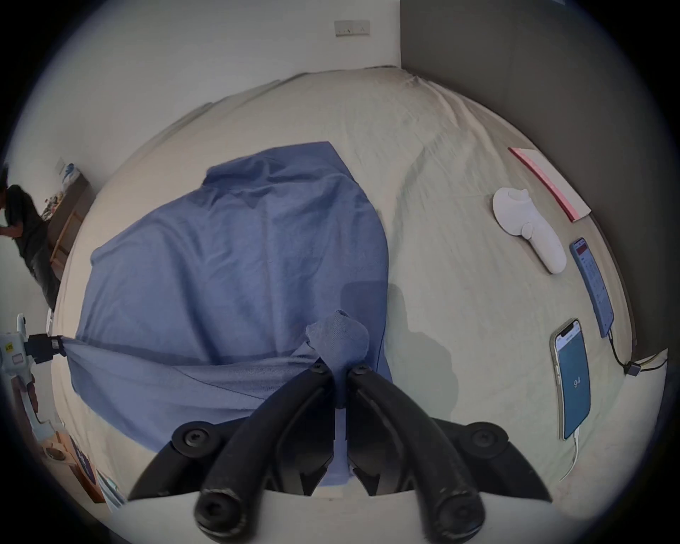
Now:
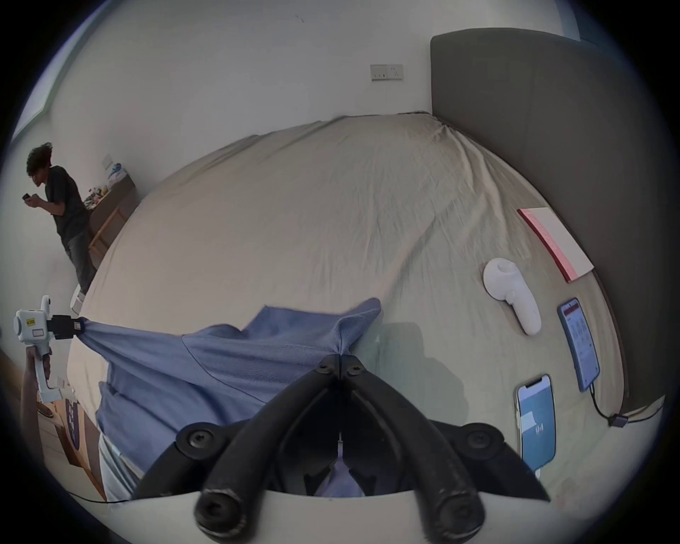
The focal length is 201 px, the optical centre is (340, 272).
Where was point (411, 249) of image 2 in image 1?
[402, 178]
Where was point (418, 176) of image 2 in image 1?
[396, 113]
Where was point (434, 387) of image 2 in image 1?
[467, 345]
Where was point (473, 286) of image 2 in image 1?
[484, 217]
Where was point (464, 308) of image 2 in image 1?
[480, 242]
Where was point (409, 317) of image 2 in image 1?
[418, 255]
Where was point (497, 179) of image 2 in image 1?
[480, 120]
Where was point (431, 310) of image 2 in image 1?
[443, 245]
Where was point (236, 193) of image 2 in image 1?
[187, 156]
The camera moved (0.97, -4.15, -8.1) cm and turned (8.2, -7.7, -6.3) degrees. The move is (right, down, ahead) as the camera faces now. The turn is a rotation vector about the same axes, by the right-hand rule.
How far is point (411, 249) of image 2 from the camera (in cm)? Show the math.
In image 1: (402, 178)
Lens distortion: too large to triangulate
Estimated depth ≈ 33.0 cm
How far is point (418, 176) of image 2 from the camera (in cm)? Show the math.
In image 1: (396, 113)
Lens distortion: too large to triangulate
Estimated depth ≈ 45.9 cm
